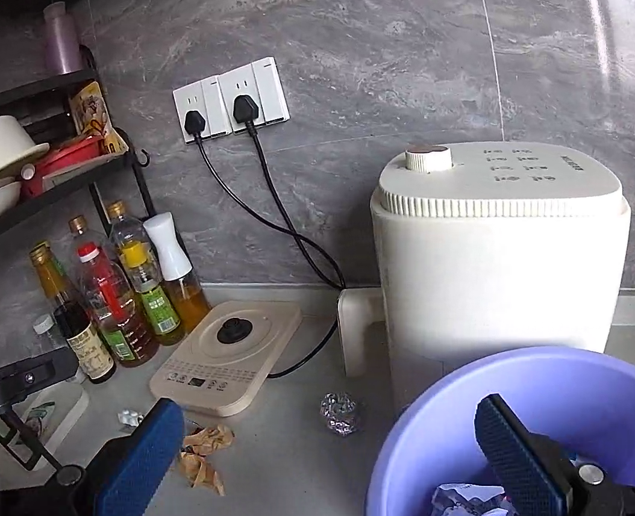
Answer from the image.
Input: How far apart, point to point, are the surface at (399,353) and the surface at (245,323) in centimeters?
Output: Approximately 31.2 cm
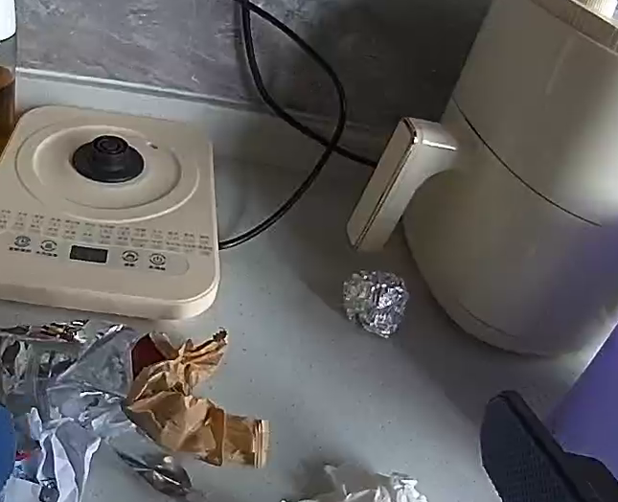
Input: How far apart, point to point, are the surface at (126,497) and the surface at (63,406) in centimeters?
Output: Approximately 5.7 cm
